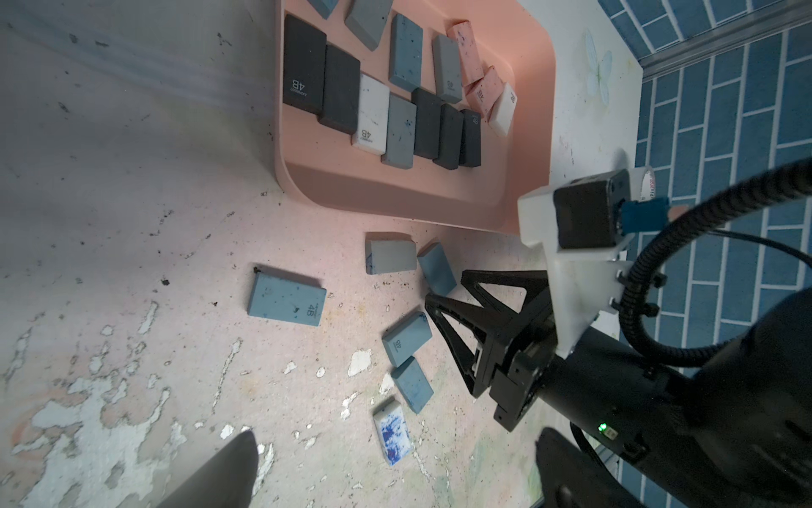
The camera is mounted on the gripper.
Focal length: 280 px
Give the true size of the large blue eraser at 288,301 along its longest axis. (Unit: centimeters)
4.4

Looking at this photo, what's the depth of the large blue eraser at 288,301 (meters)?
0.180

